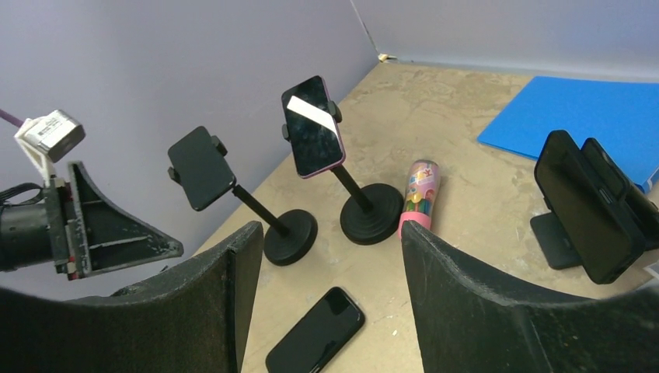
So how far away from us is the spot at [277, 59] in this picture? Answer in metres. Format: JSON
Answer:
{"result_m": 0.735}
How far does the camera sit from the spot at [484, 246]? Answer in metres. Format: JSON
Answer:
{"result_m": 0.429}
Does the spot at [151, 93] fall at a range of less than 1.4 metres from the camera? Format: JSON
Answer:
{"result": true}
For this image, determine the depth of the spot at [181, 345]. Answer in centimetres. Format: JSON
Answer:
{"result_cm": 6.9}
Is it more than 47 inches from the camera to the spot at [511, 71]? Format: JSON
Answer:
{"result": false}
